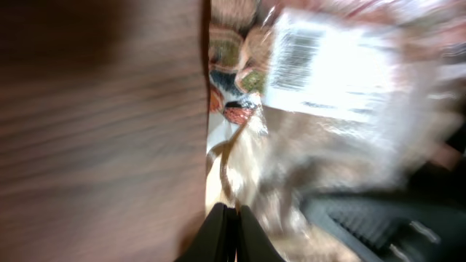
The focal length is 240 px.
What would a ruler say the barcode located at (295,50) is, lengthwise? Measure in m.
0.031 m
